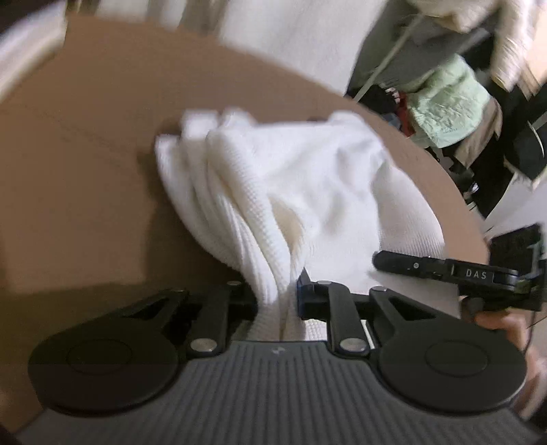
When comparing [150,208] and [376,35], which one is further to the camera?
[376,35]

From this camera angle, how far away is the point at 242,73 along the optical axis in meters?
0.338

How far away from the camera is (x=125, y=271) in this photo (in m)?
0.132

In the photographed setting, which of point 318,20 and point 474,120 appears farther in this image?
point 474,120

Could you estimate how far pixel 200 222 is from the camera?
144 millimetres

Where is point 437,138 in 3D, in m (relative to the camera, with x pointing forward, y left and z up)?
(0.956, -0.726, 0.374)

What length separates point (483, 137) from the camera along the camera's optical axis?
3.226ft

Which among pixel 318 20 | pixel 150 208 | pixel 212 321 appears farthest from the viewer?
pixel 318 20

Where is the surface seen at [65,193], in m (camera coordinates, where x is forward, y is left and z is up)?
(0.130, 0.147, 0.019)

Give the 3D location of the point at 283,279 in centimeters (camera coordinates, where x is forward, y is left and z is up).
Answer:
(11.7, -0.3, -2.8)

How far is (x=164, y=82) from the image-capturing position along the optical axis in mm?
244

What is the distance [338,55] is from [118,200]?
2.616 ft

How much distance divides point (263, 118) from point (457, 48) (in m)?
0.862

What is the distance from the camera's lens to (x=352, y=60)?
0.703 m

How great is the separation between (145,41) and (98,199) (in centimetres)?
30.0

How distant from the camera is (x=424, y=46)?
639 millimetres

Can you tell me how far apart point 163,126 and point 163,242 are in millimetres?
118

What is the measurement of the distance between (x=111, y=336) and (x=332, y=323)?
7.0cm

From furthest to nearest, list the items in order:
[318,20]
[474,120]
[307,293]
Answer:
[474,120] → [318,20] → [307,293]

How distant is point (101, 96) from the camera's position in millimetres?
187

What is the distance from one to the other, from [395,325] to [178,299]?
0.077 metres

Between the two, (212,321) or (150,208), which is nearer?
(212,321)

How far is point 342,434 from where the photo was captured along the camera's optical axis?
0.120 feet
